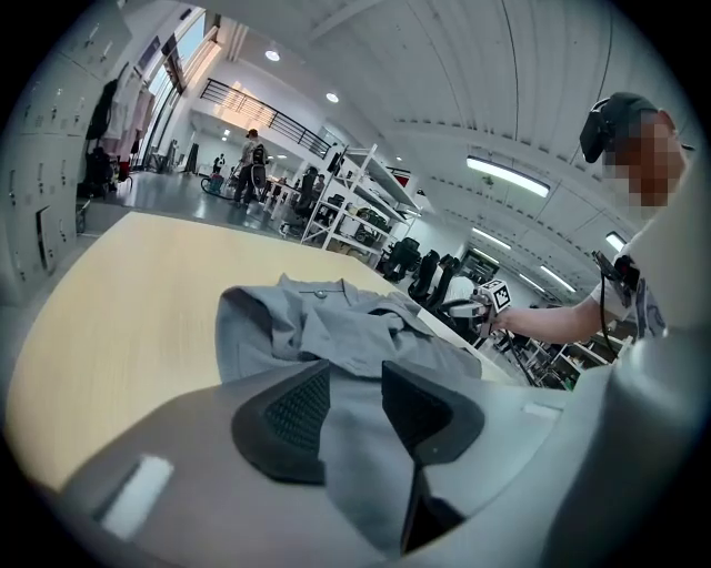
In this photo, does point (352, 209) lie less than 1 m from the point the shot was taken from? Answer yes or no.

No.

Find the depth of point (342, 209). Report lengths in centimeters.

About 211.4 cm.

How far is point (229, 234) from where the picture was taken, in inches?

18.0 in.

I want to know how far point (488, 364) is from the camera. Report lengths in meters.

I'd say 0.503 m.

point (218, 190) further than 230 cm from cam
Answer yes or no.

Yes.

